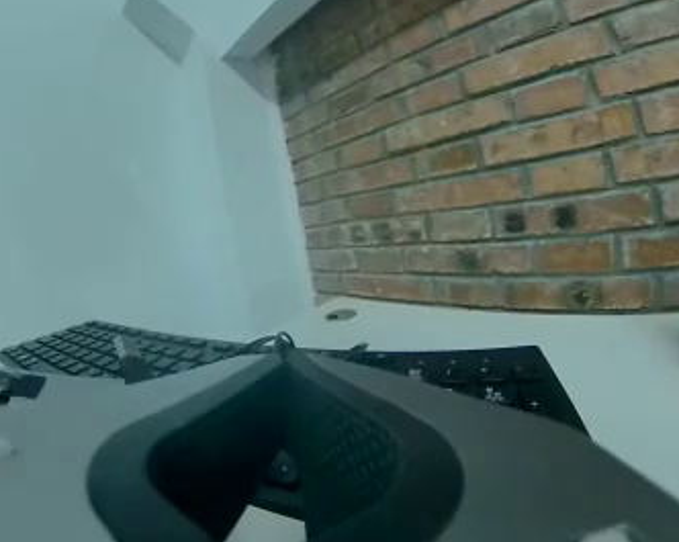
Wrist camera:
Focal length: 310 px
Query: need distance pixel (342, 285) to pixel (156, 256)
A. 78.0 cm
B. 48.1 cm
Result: B.
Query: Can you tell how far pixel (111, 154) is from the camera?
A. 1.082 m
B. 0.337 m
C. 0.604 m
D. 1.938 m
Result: C.
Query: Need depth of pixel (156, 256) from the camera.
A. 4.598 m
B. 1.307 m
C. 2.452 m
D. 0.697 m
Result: D.
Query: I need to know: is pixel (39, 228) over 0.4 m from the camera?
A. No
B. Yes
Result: B.
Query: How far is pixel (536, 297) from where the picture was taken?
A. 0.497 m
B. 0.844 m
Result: A.
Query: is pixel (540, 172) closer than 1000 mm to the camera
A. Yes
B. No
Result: A.
